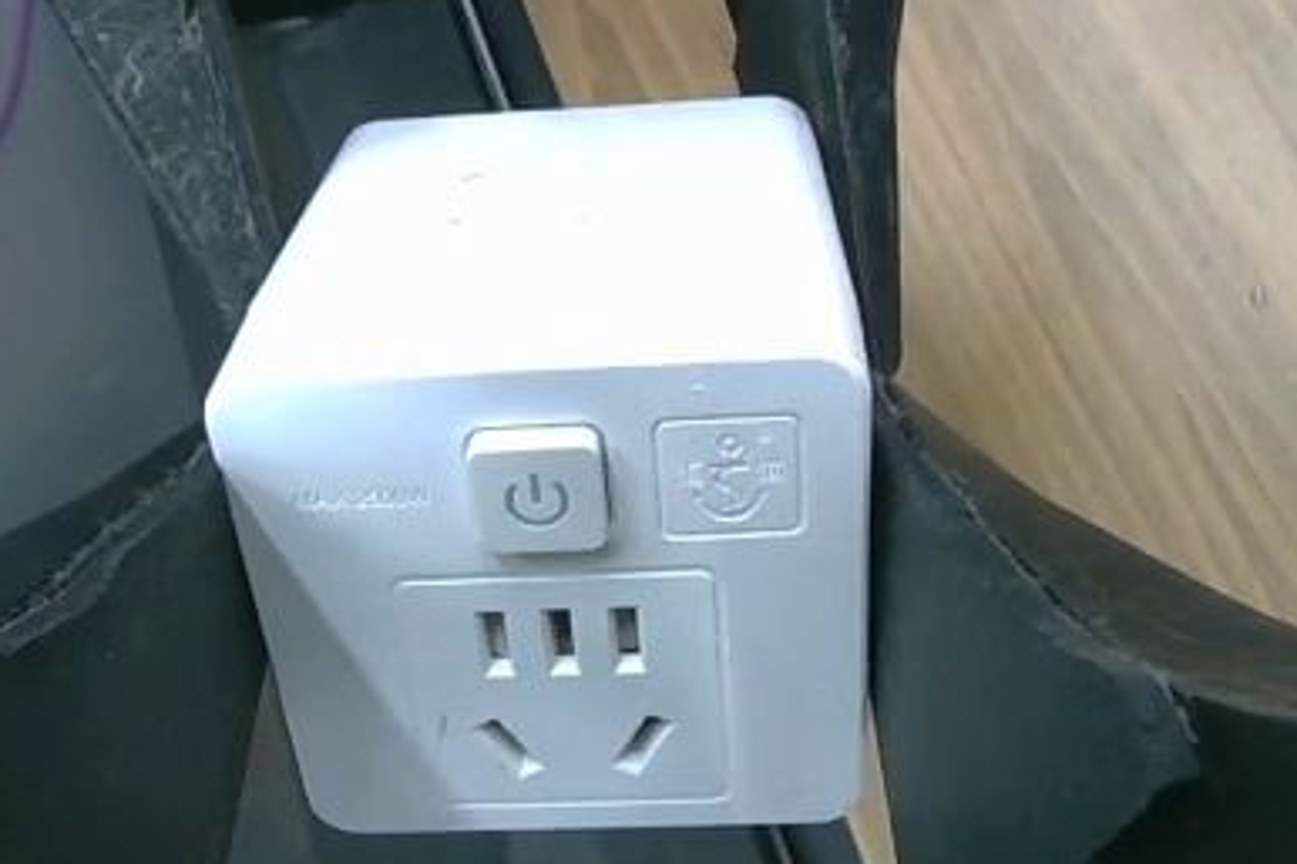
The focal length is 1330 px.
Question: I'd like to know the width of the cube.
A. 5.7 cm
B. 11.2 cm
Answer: A

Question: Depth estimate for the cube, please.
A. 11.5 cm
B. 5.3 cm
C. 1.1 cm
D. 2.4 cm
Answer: A

